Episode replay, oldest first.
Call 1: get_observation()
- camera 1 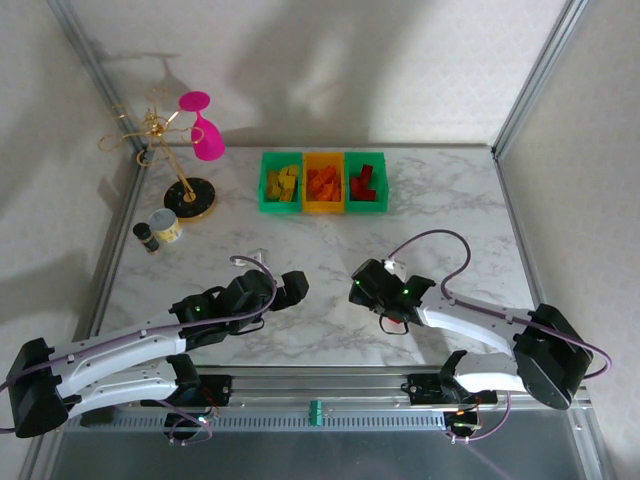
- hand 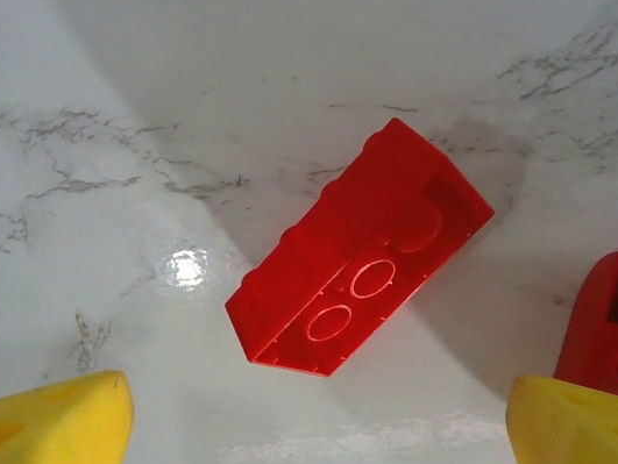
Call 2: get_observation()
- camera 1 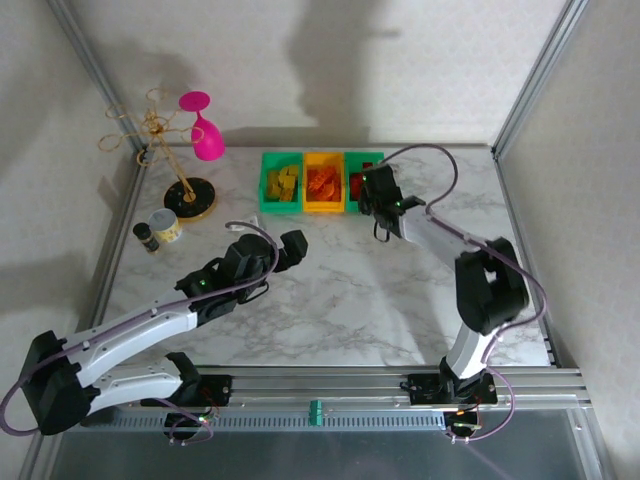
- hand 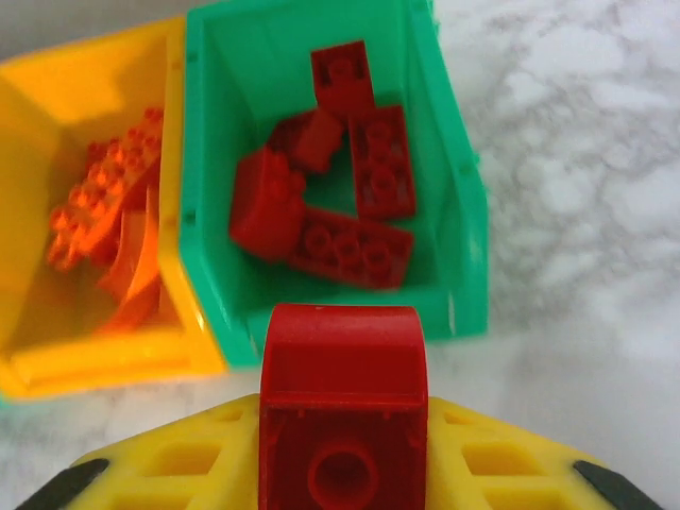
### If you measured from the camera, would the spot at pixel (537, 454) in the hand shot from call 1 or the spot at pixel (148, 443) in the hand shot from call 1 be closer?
The spot at pixel (537, 454) in the hand shot from call 1, it seems.

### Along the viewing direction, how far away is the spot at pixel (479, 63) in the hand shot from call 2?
10.6 in.

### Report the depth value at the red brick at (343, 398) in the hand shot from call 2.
That's 3.2 in.

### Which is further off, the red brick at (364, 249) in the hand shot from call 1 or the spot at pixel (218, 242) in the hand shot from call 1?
The spot at pixel (218, 242) in the hand shot from call 1 lies farther out.

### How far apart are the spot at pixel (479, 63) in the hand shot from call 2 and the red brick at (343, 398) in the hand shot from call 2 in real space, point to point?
That's roughly 10.3 in.

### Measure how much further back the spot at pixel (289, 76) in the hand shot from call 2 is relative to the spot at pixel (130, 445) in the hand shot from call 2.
I'd say 7.2 in.

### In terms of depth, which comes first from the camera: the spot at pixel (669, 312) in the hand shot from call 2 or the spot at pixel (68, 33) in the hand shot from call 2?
The spot at pixel (669, 312) in the hand shot from call 2, it seems.

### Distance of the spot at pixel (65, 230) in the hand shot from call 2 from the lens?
Roughly 9.0 in from the viewpoint.

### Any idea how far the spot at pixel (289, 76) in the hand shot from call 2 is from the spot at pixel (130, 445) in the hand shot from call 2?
Somewhere around 9.0 in.

